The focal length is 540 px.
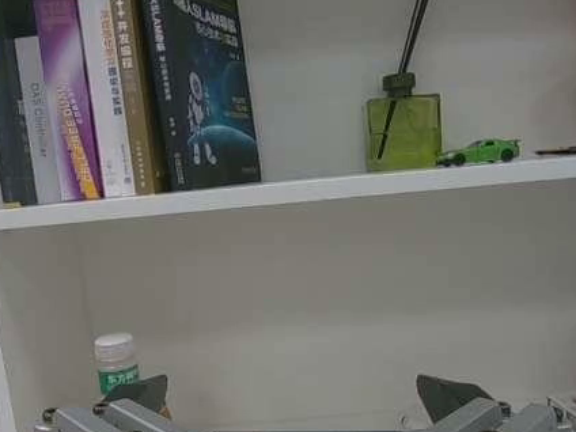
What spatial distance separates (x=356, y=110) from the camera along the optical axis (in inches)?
28.14

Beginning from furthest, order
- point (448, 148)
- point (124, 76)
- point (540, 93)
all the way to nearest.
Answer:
1. point (540, 93)
2. point (448, 148)
3. point (124, 76)

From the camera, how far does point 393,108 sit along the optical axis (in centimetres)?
68.2

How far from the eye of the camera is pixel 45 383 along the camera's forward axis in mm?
566

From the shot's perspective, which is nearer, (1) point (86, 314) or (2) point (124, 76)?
(2) point (124, 76)

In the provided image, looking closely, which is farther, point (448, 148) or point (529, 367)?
point (529, 367)

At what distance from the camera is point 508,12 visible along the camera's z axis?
0.711 metres

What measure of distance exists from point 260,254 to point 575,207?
16.77 inches

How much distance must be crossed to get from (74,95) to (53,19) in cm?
7.3

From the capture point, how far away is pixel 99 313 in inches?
28.49

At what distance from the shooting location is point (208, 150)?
1.878 ft

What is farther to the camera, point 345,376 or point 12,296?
point 345,376

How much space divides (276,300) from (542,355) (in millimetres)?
381

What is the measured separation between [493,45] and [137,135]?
47.3 cm

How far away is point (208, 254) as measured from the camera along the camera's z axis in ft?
2.374

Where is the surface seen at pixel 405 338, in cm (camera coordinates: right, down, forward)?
(16.3, 17.2, 74.1)

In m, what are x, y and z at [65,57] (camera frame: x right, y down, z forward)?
(-0.218, -0.155, 0.532)

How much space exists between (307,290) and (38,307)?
341 mm

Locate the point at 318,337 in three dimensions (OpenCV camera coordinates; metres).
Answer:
(0.042, 0.170, 0.738)

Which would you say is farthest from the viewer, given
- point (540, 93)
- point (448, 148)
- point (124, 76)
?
point (540, 93)

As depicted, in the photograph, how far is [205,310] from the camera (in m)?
0.729

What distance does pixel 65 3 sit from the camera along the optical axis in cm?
52.7

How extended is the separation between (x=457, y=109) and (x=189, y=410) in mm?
550
